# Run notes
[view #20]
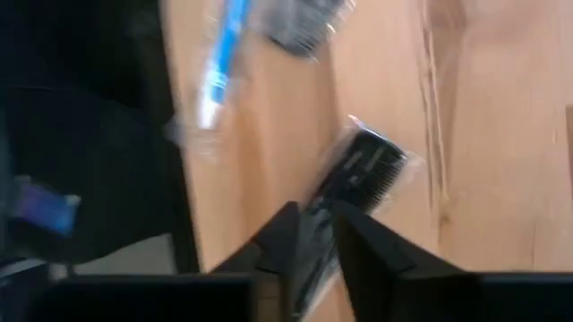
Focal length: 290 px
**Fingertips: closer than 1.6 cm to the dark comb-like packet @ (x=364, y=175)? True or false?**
False.

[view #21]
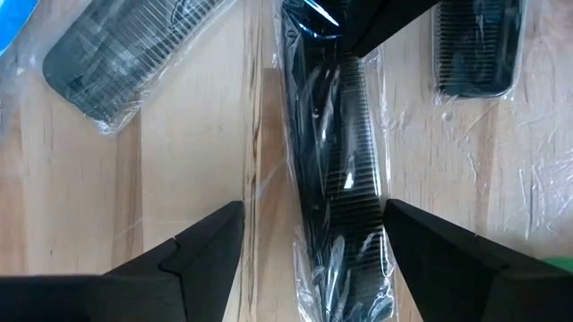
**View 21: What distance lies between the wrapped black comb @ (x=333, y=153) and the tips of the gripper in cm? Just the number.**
2.2

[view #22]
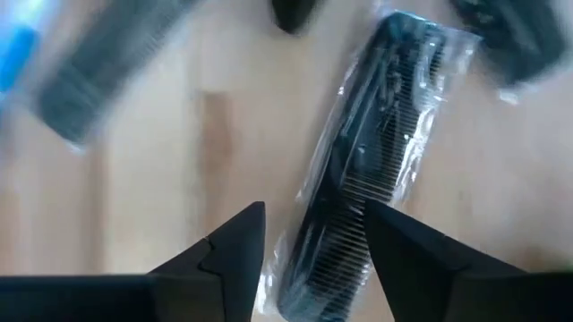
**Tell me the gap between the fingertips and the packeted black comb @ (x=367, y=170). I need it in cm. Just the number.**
2.3

